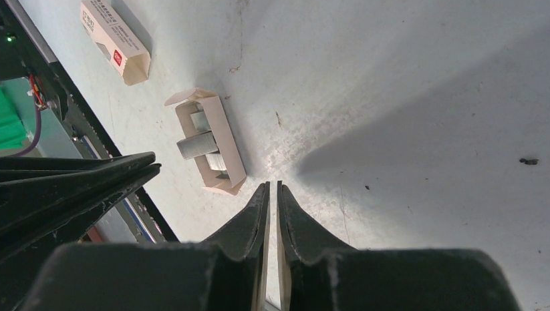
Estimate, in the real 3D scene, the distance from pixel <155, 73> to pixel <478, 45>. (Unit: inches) 7.6 in
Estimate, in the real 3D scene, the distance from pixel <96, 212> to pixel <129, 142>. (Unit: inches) 7.0 in
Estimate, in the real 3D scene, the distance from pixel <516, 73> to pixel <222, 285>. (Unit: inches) 3.6 in
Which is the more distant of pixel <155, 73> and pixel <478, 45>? Pixel <155, 73>
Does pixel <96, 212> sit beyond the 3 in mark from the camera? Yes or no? Yes
